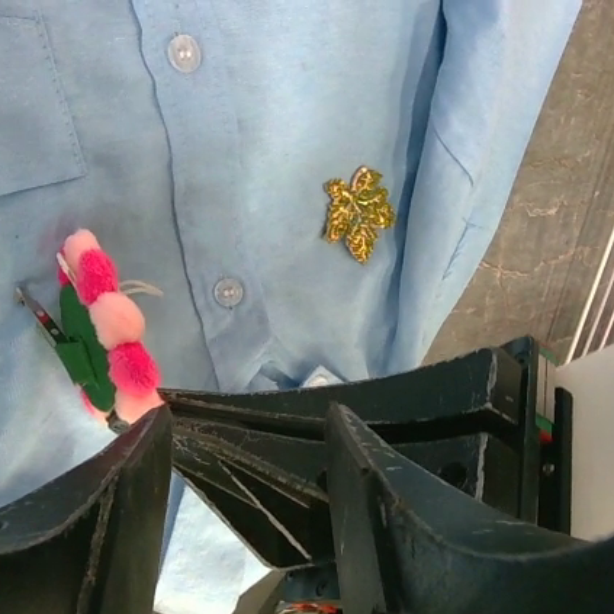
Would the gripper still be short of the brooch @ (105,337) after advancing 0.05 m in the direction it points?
No

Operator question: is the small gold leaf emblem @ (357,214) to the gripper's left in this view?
No

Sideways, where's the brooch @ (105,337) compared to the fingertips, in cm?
Just about 4.4 cm left.

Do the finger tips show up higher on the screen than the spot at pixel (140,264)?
No.

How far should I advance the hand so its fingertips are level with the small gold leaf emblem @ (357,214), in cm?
Around 13.6 cm forward.

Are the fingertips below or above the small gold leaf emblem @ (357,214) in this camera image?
In the camera image, the fingertips are below the small gold leaf emblem @ (357,214).

